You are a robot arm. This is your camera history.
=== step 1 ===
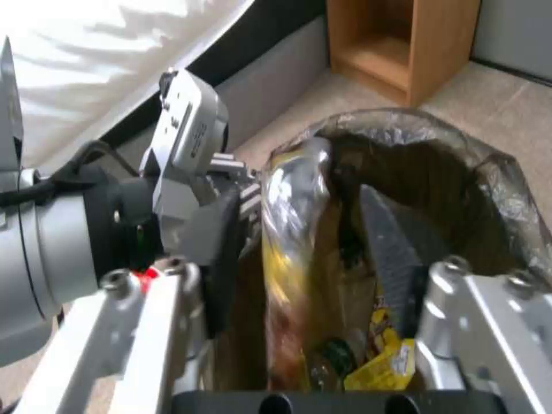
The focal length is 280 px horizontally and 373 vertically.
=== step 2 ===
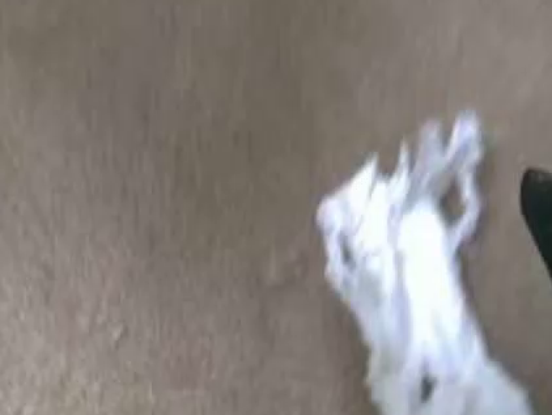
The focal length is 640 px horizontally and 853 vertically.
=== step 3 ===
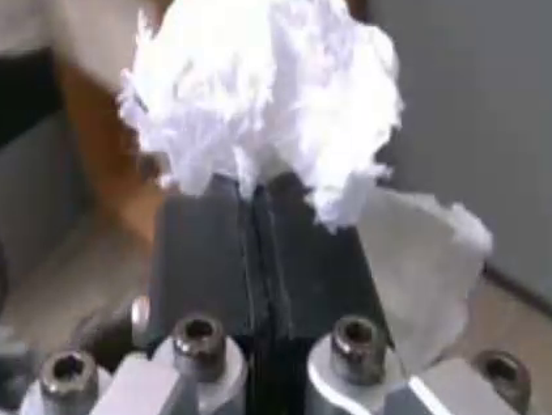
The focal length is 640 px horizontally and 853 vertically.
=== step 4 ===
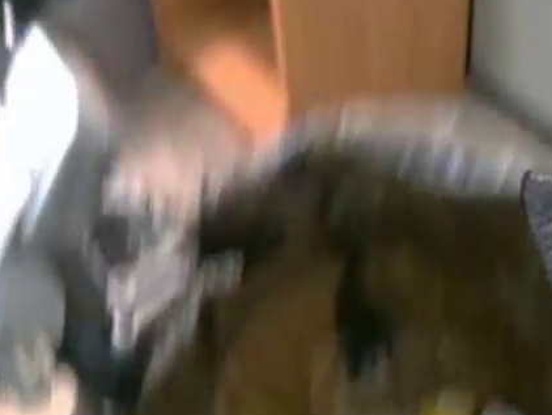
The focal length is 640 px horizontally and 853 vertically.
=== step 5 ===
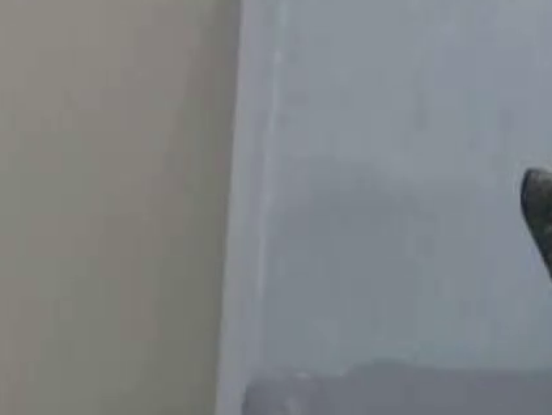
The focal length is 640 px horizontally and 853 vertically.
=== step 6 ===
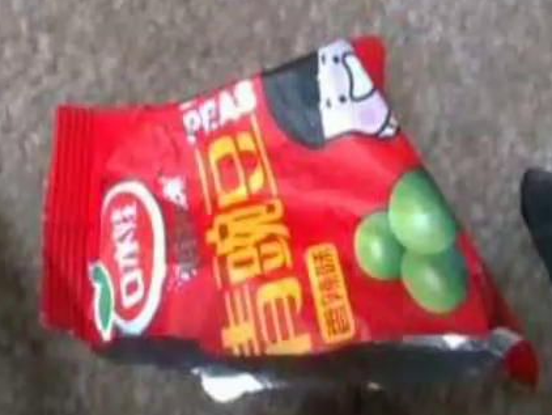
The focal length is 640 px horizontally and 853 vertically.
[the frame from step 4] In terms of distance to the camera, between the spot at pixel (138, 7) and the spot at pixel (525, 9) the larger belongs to the spot at pixel (138, 7).
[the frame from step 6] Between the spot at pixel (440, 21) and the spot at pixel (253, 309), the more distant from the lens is the spot at pixel (440, 21).
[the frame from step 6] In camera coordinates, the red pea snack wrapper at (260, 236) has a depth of 104 mm.
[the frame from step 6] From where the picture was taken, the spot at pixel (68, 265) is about 104 mm away.
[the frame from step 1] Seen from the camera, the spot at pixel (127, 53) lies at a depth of 698 mm.
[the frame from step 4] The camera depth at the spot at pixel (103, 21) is 979 mm.
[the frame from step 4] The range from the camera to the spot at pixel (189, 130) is 1019 mm.
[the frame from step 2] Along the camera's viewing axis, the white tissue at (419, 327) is 261 mm out.
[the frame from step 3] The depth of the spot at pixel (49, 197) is 1053 mm.
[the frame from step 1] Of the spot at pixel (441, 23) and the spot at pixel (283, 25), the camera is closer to the spot at pixel (441, 23).
